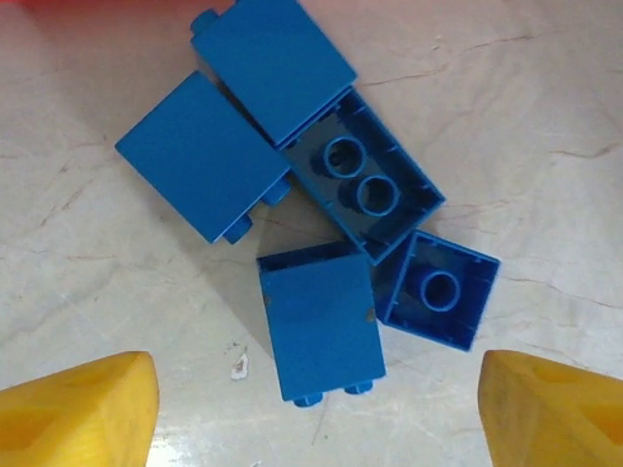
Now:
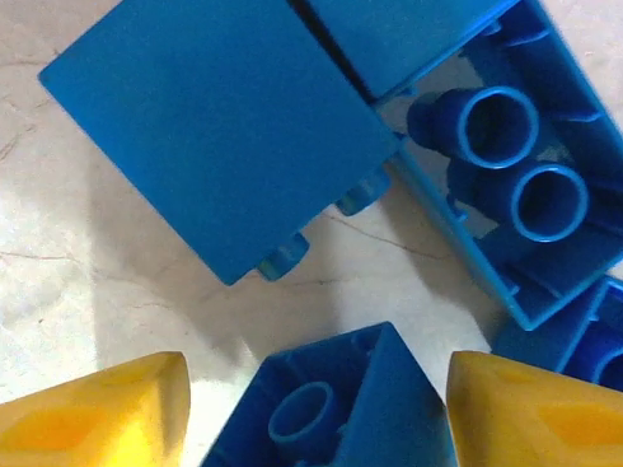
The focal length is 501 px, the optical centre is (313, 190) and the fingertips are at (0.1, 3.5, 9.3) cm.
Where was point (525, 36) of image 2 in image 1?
[355, 110]
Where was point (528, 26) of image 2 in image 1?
[354, 105]
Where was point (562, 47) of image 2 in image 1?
[372, 114]
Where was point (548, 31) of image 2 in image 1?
[364, 107]
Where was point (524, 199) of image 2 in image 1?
[364, 194]
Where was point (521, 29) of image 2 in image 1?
[353, 107]
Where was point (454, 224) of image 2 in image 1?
[326, 208]
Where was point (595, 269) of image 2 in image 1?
[408, 228]
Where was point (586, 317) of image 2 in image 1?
[408, 254]
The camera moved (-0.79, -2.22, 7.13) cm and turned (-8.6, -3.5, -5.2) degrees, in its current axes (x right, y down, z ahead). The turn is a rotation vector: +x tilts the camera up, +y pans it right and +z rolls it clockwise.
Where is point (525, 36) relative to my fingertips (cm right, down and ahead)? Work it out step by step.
In image 1: (355, 110)
Lens distortion: small
With the camera's turn undone = (355, 110) rotated by (8.6, 3.5, 5.2) degrees = (399, 35)
Parallax in x = 399 - 525 = -126 px
Pixels from centre = 399 - 313 = 86 px
Depth = (focal length · move right - pixels from centre · move ahead) / parallax = (501 · (-0.79) - 86 · 7.13) / (-126) = (-395.79 - 613.18) / (-126) = -1008.97 / (-126) = 8.0 cm
Right of the camera = (x - centre x) · depth / focal length = (525 - 313) · 8.0 / 501 = 3.4 cm
Down from the camera = (y - centre y) · depth / focal length = (36 - 190) · 8.0 / 501 = -2.5 cm
Offset = (right, down, depth) - fingertips = (3.4, -2.5, 8.0) - (0.1, 3.5, 9.3) = (3.3, -6.0, -1.3) cm
If I closed now, would that point be between the fingertips? no
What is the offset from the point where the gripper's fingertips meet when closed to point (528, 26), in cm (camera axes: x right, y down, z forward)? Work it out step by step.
In image 1: (354, 105)
Lens distortion: small
With the camera's turn undone = (354, 105) rotated by (8.6, 3.5, 5.2) degrees = (399, 30)
Parallax in x = 399 - 528 = -129 px
Pixels from centre = 399 - 313 = 86 px
Depth = (focal length · move right - pixels from centre · move ahead) / parallax = (501 · (-0.79) - 86 · 7.13) / (-129) = (-395.79 - 613.18) / (-129) = -1008.97 / (-129) = 7.8 cm
Right of the camera = (x - centre x) · depth / focal length = (528 - 313) · 7.8 / 501 = 3.3 cm
Down from the camera = (y - centre y) · depth / focal length = (26 - 190) · 7.8 / 501 = -2.6 cm
Offset = (right, down, depth) - fingertips = (3.3, -2.6, 7.8) - (0.1, 3.5, 9.3) = (3.2, -6.1, -1.5) cm
If I closed now, would that point be between the fingertips? no
